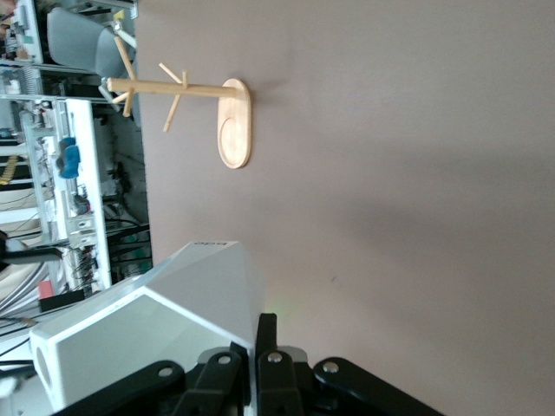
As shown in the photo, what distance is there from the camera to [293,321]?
31.79 inches

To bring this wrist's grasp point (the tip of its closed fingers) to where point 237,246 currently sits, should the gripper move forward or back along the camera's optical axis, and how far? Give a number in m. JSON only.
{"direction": "forward", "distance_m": 0.039}

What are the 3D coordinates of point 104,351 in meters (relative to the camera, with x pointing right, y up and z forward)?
(-0.081, -0.066, 0.154)

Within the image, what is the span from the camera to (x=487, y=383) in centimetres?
47.4

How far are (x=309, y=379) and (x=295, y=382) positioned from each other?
13 millimetres

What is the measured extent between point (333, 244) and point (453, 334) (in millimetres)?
255

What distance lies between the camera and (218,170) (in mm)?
972

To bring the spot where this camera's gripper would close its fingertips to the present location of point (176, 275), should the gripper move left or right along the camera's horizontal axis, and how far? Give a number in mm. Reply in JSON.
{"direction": "left", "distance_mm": 38}

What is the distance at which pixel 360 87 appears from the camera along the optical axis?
21.96 inches

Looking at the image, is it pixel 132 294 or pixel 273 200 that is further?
pixel 273 200

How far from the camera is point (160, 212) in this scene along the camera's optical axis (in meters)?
1.405

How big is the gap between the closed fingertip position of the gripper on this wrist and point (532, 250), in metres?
0.402

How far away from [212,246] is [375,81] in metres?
0.445

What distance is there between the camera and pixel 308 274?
736mm

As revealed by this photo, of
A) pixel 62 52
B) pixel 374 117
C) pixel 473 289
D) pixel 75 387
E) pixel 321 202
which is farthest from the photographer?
pixel 62 52

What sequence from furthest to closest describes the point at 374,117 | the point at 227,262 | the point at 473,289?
the point at 374,117 → the point at 473,289 → the point at 227,262

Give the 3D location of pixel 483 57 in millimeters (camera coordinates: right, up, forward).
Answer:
(254, 189, 414)

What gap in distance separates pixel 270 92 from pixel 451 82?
0.393 metres

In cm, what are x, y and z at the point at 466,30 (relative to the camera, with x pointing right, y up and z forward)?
(23.8, 22.8, 42.4)

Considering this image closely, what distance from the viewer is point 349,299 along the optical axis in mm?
653

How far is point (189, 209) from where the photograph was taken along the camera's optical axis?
1.169 metres

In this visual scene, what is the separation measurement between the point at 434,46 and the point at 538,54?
12.3 cm

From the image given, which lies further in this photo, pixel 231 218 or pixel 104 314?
pixel 231 218

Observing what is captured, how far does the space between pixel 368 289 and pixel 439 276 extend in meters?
0.141

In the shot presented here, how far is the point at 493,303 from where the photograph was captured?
451 mm

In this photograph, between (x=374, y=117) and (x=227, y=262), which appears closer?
(x=227, y=262)

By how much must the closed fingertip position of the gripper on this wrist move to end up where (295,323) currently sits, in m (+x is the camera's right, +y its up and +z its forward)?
(0.048, -0.214, 0.639)
